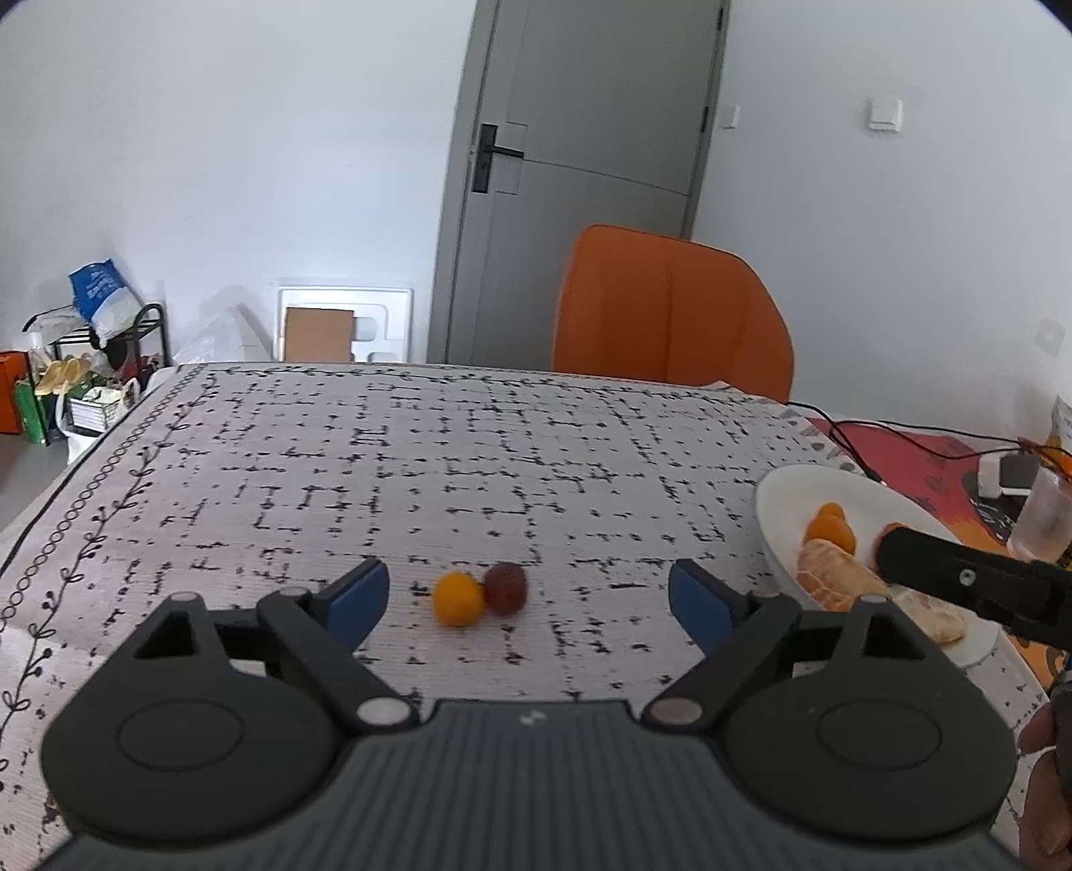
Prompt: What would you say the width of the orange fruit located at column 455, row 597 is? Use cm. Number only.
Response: 2.3

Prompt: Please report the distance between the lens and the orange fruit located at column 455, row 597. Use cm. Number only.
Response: 21.3

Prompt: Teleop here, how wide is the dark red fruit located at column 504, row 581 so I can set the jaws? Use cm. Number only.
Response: 1.9

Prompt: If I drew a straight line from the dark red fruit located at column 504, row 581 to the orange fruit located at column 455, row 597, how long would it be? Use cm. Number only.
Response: 2.4

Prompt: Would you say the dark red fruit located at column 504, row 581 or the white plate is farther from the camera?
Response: white plate

